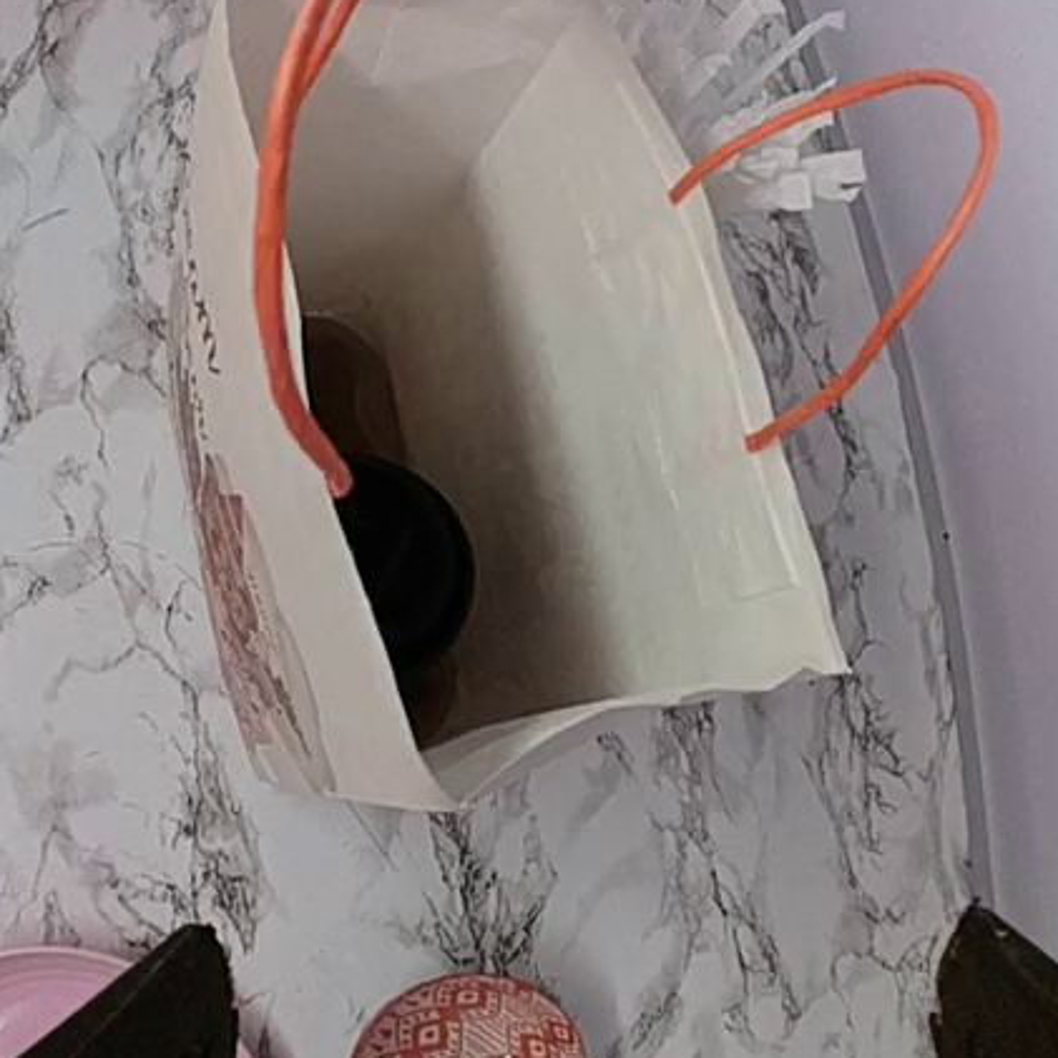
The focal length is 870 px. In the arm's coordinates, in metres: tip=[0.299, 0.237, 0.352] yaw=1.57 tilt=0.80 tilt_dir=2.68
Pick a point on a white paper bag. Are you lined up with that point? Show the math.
White paper bag: pixel (446, 272)
Going straight down, the gripper lands at: (290, 807)
Gap right in the image: about 0.033 m
Gap up in the image: about 0.217 m
Image right, in the arm's axes = (cos(yaw), sin(yaw)) = (cos(1.57), sin(1.57)) = (0.001, 1.000)
Image up, in the arm's axes = (-sin(yaw), cos(yaw)) = (-1.000, 0.001)
Move = gap right * image right + gap up * image up = 0.033 * (0.001, 1.000) + 0.217 * (-1.000, 0.001) = (-0.217, 0.033) m
Target = tip + move = (0.299, 0.237) + (-0.217, 0.033) = (0.082, 0.270) m
Length of the move = sqrt((-0.217)^2 + 0.033^2) = 0.219 m
Lined up (within 0.02 m)? 0.219 >= 0.02, so no
